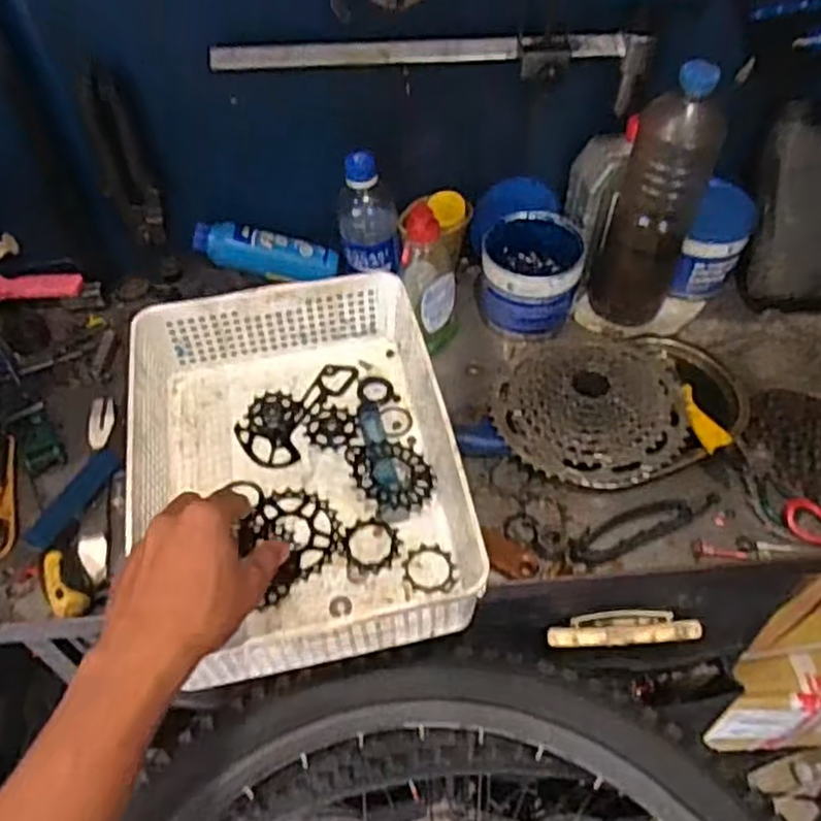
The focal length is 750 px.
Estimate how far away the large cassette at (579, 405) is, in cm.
69.4
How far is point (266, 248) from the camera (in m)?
0.79
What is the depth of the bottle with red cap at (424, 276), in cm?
73.2
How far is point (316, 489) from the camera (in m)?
0.57
